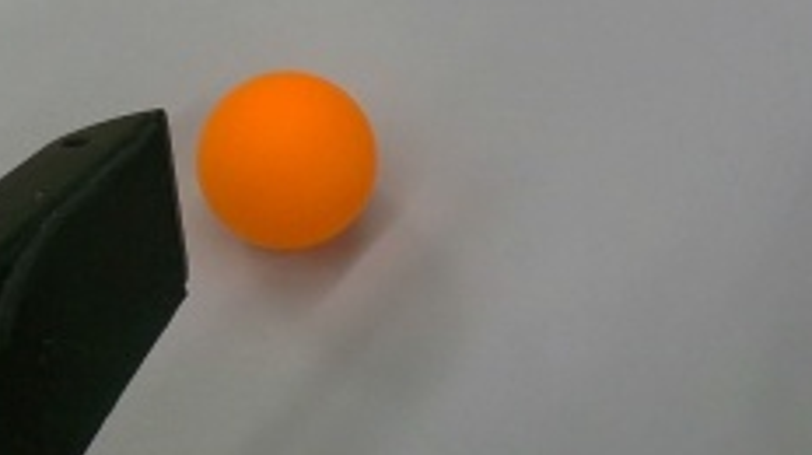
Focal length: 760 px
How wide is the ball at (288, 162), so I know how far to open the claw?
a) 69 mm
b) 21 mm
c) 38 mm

c) 38 mm

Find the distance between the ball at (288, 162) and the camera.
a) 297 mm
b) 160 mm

b) 160 mm

